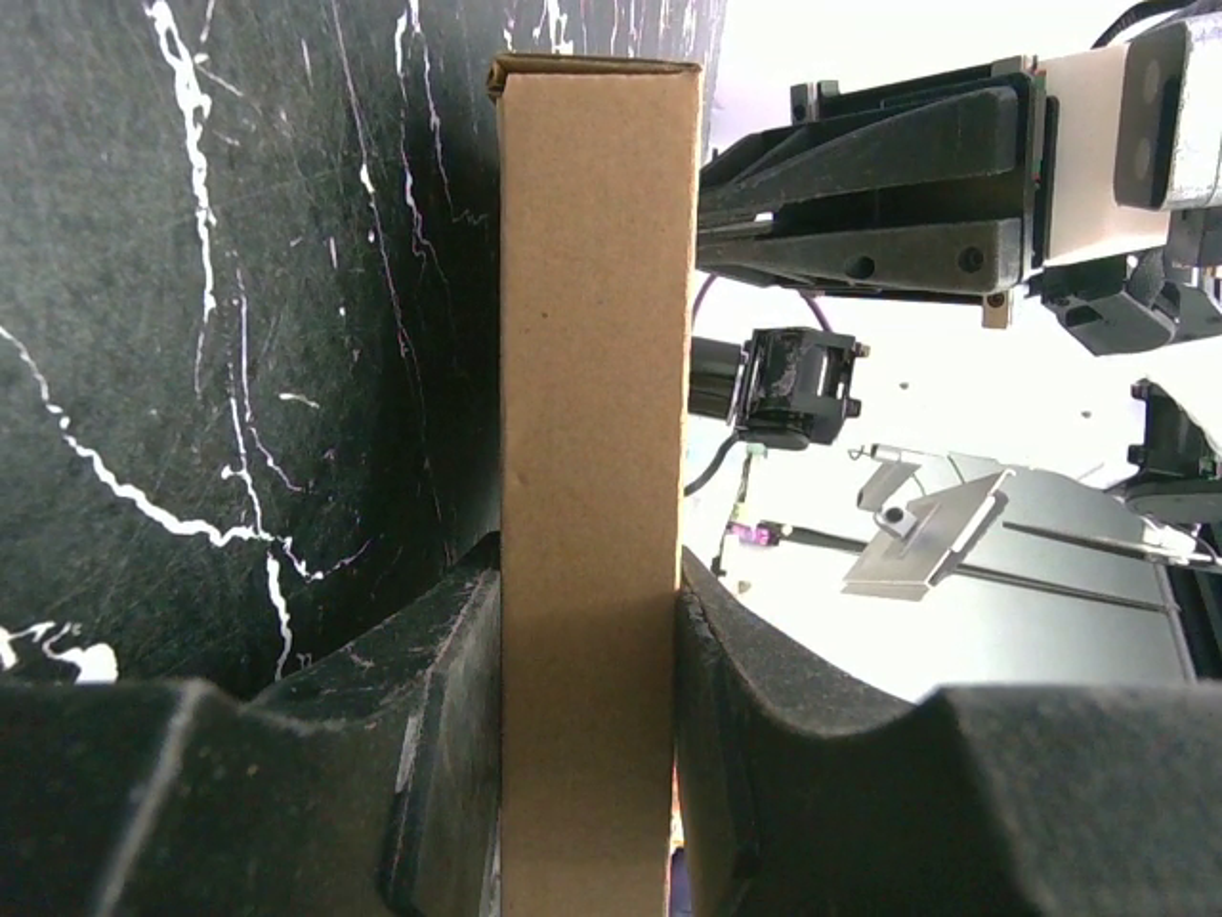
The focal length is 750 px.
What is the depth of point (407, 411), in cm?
13.2
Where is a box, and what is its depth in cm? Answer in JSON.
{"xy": [600, 134], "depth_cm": 10.3}
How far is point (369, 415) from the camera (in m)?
0.12
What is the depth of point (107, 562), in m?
0.07
